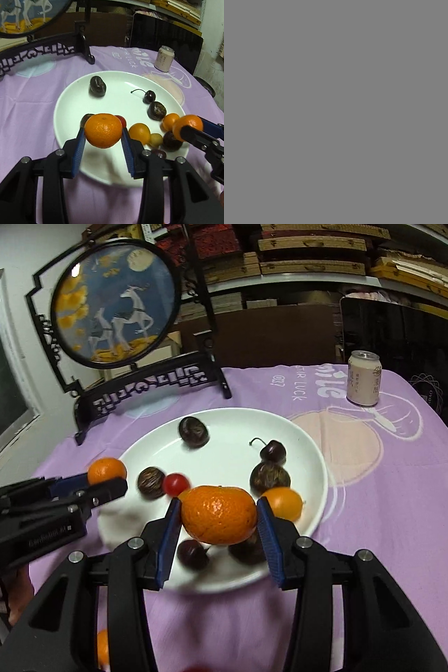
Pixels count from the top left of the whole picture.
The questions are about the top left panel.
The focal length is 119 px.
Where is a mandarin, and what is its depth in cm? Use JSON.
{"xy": [103, 130], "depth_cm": 10.4}
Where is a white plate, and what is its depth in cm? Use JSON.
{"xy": [72, 100], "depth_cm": 22.4}
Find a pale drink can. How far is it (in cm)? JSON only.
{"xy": [164, 58], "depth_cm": 37.5}
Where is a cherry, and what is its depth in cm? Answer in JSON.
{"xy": [148, 96], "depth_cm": 24.9}
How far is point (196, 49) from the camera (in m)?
0.997
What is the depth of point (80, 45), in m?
0.389
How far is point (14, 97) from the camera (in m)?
0.240
